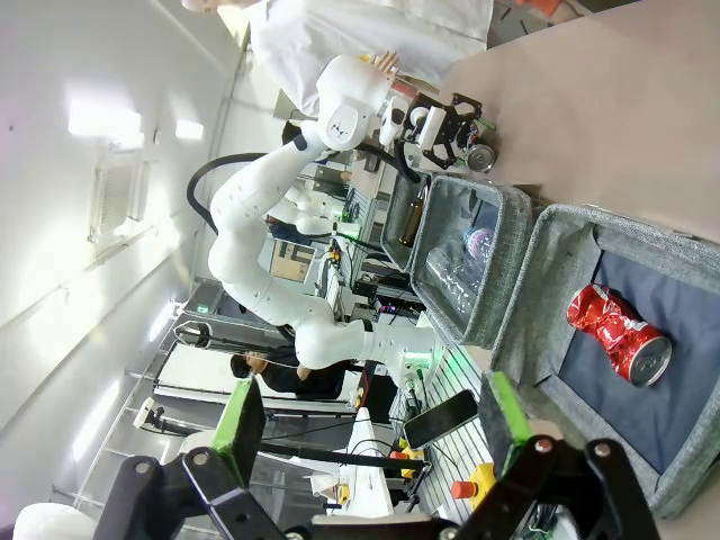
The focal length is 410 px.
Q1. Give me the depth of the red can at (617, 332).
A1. ~32.8 centimetres

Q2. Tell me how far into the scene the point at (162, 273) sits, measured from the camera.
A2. ~431.3 centimetres

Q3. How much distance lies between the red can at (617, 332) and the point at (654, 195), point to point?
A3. ~15.7 centimetres

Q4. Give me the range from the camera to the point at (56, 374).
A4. ~233.5 centimetres

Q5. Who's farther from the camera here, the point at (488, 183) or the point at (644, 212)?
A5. the point at (488, 183)

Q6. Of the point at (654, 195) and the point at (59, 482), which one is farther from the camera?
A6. the point at (59, 482)

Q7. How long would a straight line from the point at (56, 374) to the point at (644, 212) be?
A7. ~330.5 centimetres

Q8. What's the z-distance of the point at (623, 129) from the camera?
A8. ~39.6 centimetres

